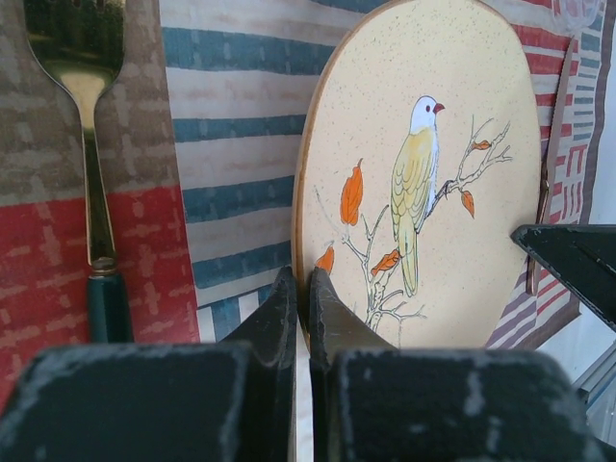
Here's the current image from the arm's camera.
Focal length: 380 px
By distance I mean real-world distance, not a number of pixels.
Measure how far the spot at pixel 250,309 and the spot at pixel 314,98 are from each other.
3.4 in.
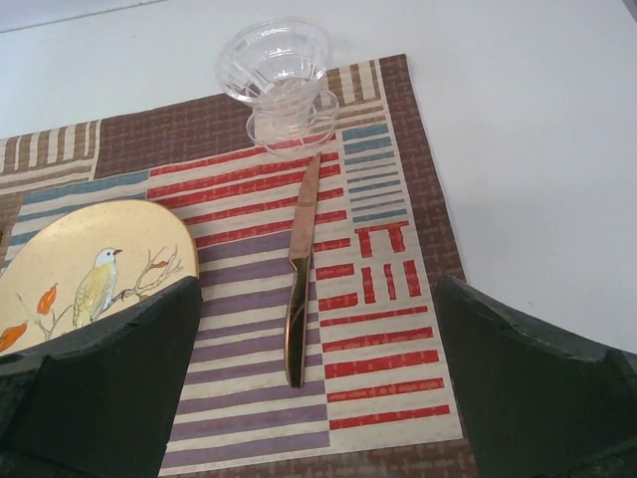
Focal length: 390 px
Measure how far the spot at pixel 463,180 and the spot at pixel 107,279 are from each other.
13.0 in.
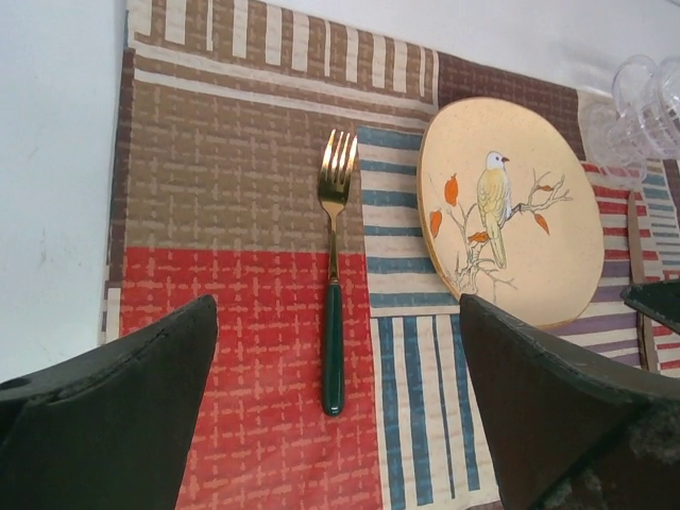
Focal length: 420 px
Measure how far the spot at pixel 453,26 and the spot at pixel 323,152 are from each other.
8.1 in.
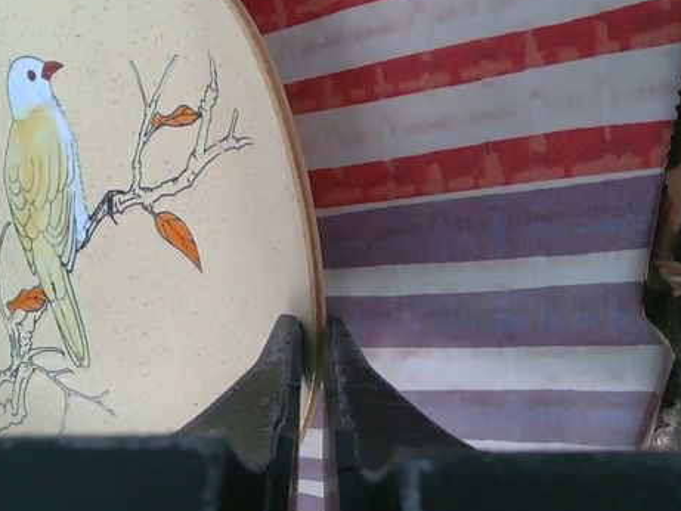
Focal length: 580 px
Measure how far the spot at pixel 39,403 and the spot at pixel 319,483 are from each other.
6.9 in.
